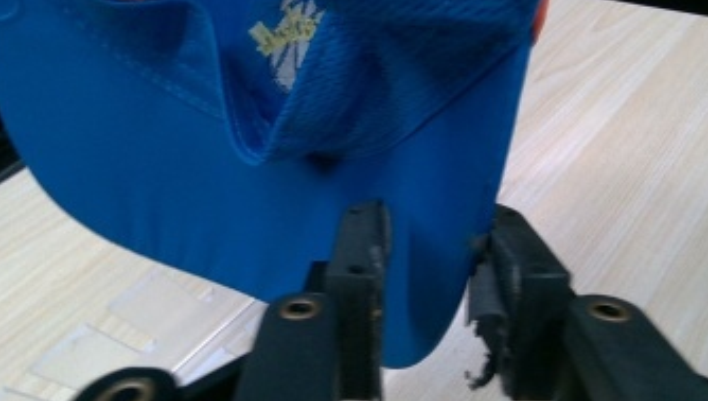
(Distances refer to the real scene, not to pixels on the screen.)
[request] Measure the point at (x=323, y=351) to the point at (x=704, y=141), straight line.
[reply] 33.3 cm
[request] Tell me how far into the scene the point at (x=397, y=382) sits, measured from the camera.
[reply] 23.2 cm
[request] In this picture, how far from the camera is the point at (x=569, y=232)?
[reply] 26.7 cm
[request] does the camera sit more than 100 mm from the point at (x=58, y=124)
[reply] yes
